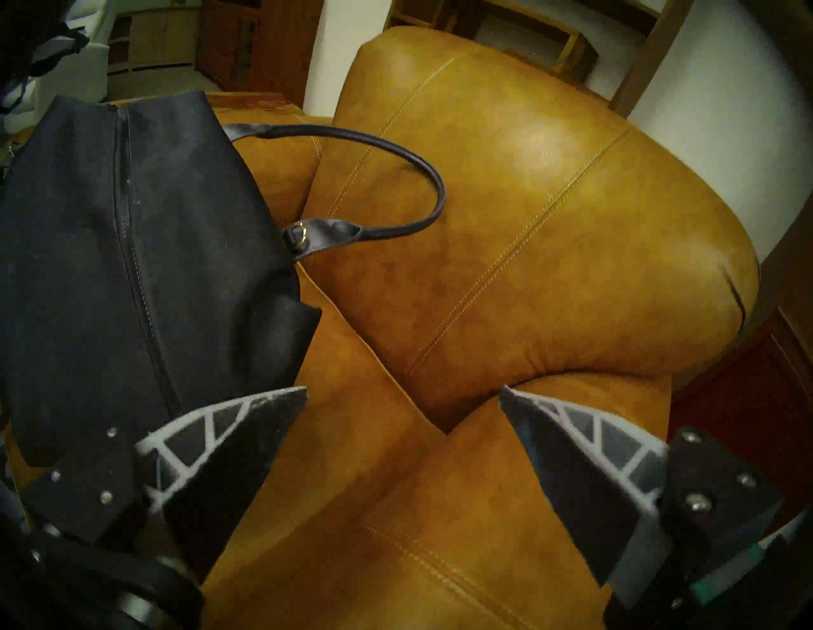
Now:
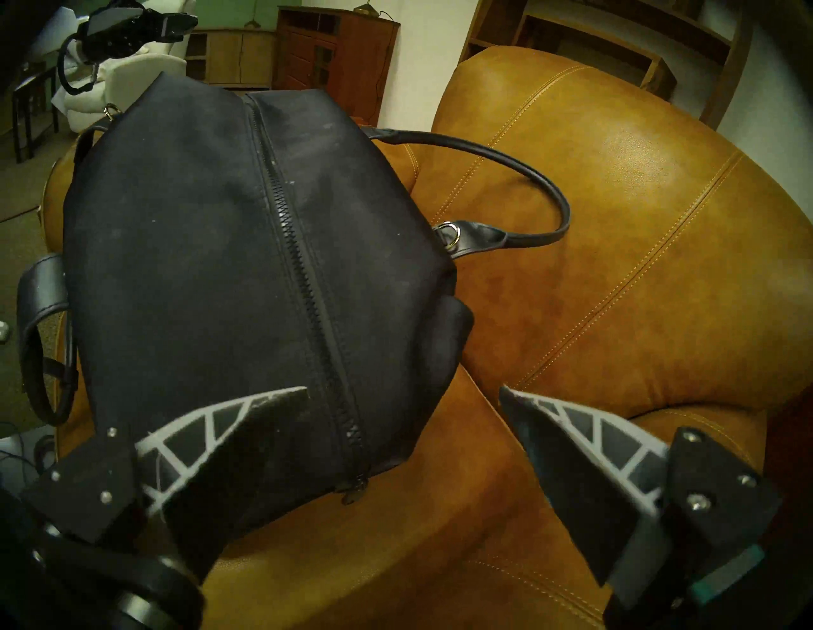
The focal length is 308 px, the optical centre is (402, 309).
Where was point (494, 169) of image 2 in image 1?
[383, 154]
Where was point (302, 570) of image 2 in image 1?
hidden
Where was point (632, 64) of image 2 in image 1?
[553, 39]
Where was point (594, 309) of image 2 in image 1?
[474, 288]
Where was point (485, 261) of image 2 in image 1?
[377, 249]
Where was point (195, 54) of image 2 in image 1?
[120, 36]
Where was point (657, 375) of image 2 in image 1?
[536, 345]
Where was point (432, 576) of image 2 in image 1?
[328, 539]
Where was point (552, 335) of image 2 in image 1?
[439, 313]
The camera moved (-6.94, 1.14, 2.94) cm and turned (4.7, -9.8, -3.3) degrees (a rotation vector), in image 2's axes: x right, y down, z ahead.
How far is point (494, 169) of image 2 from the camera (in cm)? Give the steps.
Match in image 1: (383, 154)
Lens distortion: small
Corrected for the turn = (383, 154) rotated by (-4.7, 9.8, 3.3) degrees = (444, 184)
Parallax in x = 444 - 494 = -50 px
Pixels from centre = 444 - 402 = 42 px
Depth = (focal length · move right - pixels from centre · move ahead) / parallax = (308 · (-6.94) - 42 · 2.94) / (-50) = (-2137.52 - 123.48) / (-50) = -2261 / (-50) = 45.2 cm
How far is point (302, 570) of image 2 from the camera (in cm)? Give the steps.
Match in image 1: hidden, so can't triangulate
Depth ≈ 23.5 cm
